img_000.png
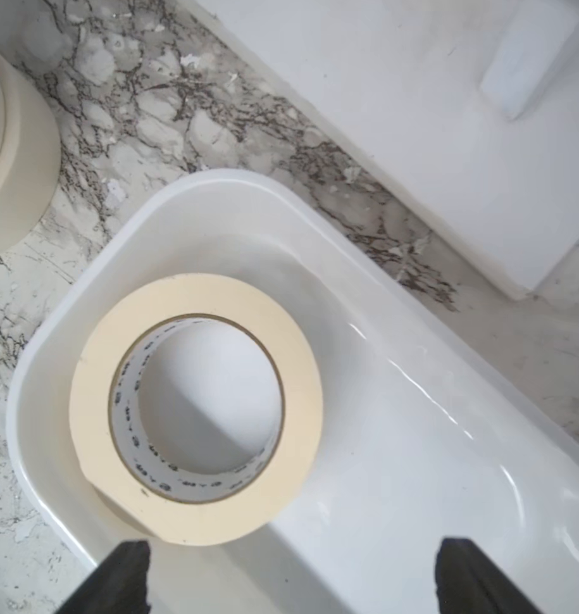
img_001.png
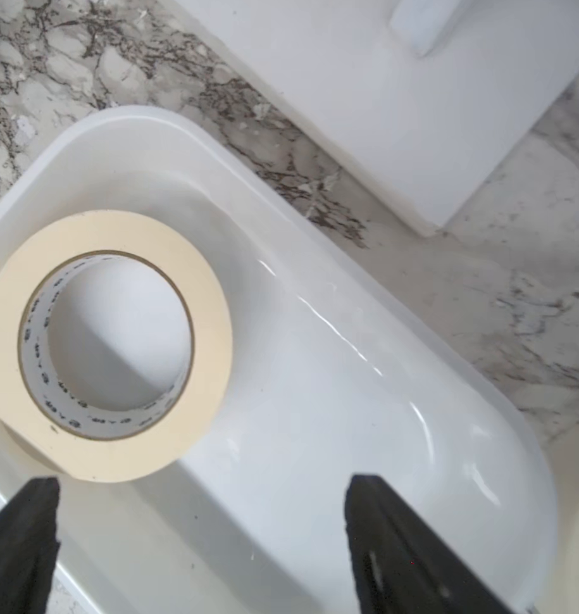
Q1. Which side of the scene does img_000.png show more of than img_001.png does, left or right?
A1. left

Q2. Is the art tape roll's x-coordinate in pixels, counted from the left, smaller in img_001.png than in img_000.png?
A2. yes

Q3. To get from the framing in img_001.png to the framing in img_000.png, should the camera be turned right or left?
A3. left

